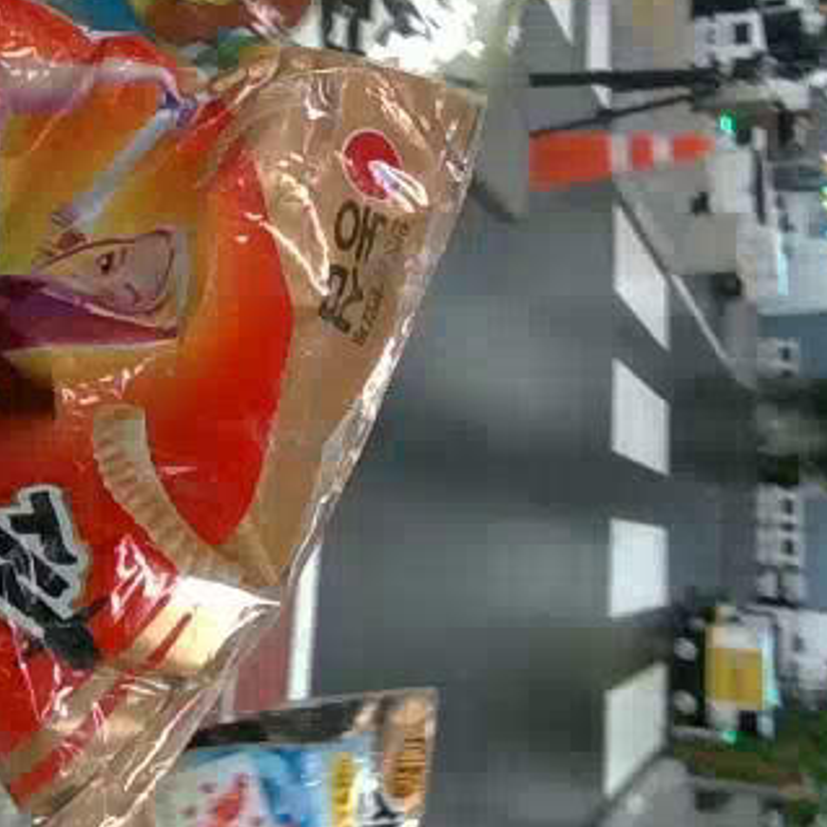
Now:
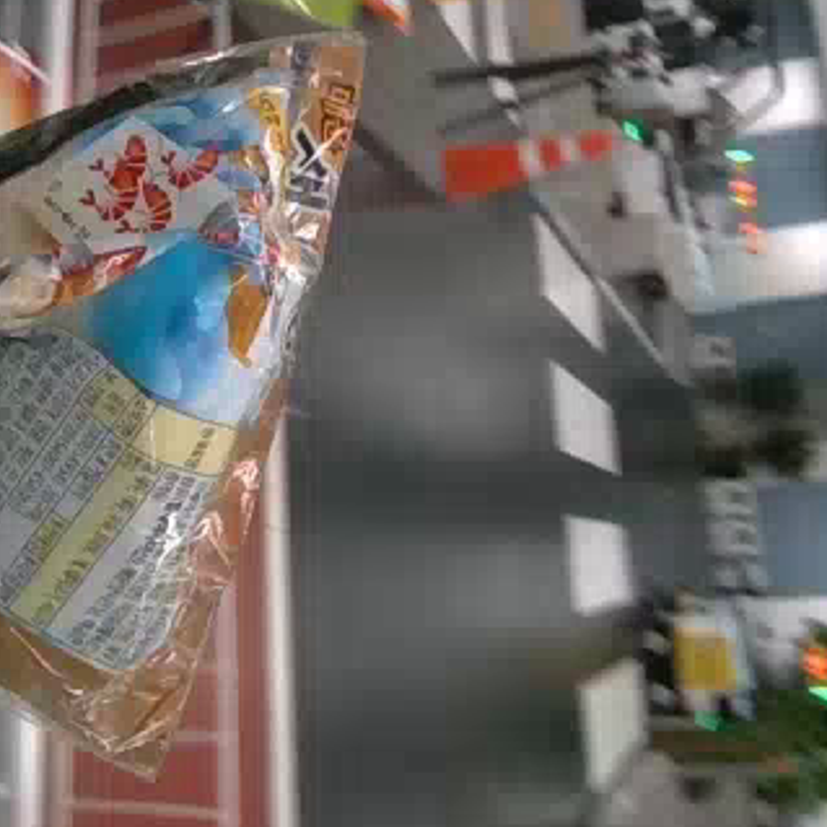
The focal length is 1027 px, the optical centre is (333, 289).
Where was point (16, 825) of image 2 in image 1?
out of view
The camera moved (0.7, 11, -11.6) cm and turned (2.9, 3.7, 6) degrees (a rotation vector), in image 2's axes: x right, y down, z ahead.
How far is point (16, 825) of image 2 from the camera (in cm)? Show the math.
Match in image 1: out of view, so can't triangulate
Depth by eye ≈ 43.2 cm
